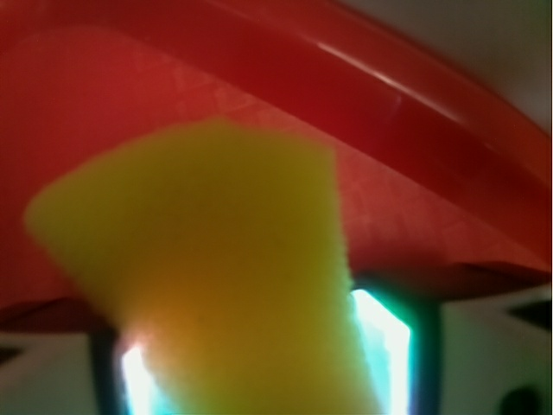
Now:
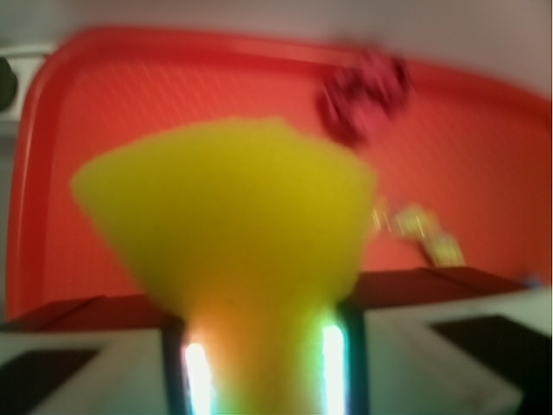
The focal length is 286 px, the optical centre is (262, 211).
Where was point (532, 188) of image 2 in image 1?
out of view
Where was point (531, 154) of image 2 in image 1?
out of view
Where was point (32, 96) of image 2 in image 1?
out of view
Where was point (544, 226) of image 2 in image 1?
out of view
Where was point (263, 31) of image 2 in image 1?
out of view
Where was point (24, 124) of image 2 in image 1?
out of view
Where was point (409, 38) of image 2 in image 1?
out of view
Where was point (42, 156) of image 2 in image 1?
out of view
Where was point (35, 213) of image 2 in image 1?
out of view
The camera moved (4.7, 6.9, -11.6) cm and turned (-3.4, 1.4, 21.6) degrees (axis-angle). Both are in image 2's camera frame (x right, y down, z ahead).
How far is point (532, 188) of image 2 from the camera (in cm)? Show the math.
In image 1: out of view, so can't triangulate
Depth by eye ≈ 18.3 cm
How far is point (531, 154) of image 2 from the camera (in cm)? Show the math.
In image 1: out of view, so can't triangulate
Depth by eye ≈ 18.3 cm
